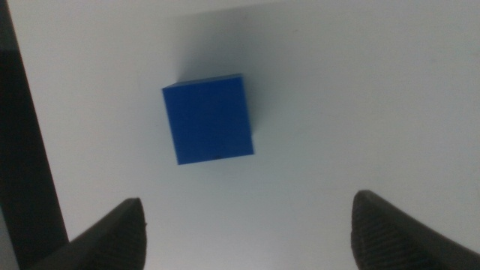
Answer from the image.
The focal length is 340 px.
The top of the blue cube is 5.3 centimetres above the tabletop.
